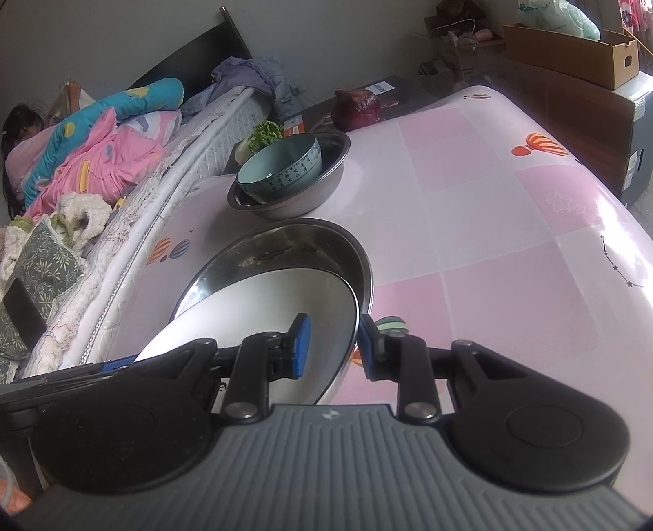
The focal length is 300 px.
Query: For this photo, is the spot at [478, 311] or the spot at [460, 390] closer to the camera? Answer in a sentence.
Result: Looking at the spot at [478, 311] and the spot at [460, 390], the camera sits closer to the spot at [460, 390].
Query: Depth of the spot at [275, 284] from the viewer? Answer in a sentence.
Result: The range from the camera to the spot at [275, 284] is 7.9 inches.
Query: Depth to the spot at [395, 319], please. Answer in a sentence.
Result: The spot at [395, 319] is at a depth of 8.8 inches.
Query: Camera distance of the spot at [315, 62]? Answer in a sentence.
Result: In this image, the depth of the spot at [315, 62] is roughly 62.7 inches.
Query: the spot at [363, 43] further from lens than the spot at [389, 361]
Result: Yes
